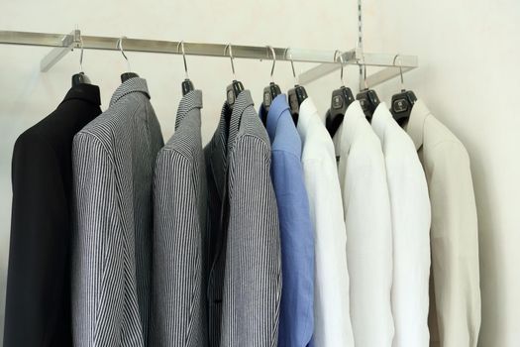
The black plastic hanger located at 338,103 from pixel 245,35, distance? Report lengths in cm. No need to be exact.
My estimate is 47 cm.
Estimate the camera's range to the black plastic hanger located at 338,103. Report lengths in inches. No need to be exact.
Around 92 in.
